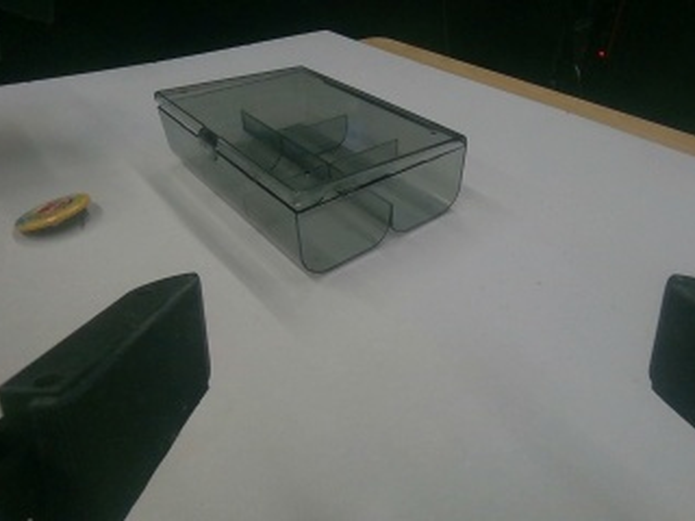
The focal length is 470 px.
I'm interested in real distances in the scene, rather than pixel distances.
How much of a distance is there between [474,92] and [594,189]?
0.204 meters

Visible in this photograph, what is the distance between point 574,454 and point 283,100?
291 millimetres

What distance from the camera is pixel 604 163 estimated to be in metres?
0.357

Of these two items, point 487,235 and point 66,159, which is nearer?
point 487,235

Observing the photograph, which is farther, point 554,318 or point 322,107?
point 322,107

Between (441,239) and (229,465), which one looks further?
(441,239)

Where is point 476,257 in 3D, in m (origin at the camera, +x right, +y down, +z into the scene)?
(0.075, -0.002, 0.269)

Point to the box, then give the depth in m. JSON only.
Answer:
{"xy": [311, 163], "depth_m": 0.313}

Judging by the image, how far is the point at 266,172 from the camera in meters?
0.244

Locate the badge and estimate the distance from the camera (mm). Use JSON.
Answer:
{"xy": [53, 213], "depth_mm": 297}

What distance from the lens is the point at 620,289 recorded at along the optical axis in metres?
0.245

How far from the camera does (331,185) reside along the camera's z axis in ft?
0.764

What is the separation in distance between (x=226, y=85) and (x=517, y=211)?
0.228 meters

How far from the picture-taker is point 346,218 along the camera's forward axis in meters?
0.250

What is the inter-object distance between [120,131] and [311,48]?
301 mm

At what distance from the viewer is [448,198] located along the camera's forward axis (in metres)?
0.301

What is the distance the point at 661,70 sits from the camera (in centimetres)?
157.1

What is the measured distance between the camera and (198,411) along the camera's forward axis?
7.69 inches

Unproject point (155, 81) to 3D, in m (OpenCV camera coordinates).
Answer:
(-0.205, -0.192, 0.516)
